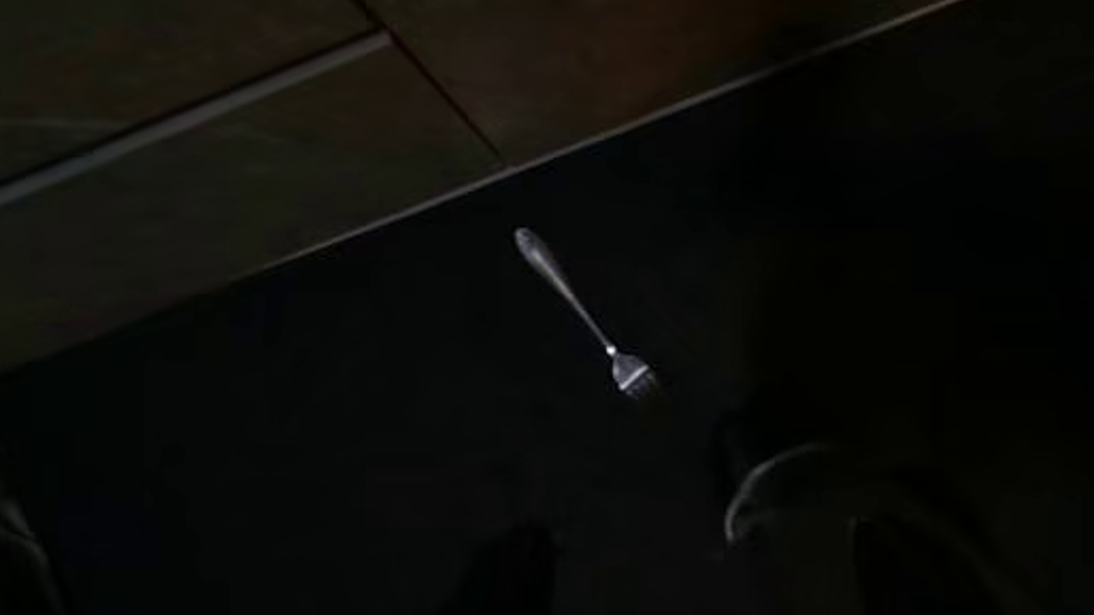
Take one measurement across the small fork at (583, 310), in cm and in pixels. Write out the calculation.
Actual size ≈ 15.3 cm
Edges: (522, 228), (648, 397)
Size in pixels = sqrt((648 - 522)^2 + (397 - 228)^2) = 211 px
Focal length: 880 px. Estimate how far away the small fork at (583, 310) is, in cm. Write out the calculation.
Distance = focal length * actual size / size in pixels = 880 * 15.3 / 211 = 63.8 cm
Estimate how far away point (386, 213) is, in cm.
58.9
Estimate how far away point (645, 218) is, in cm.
62.8
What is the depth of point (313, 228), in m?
0.550
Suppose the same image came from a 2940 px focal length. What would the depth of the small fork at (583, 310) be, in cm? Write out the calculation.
Distance = focal length * actual size / size in pixels = 2940 * 15.3 / 211 = 213.2 cm
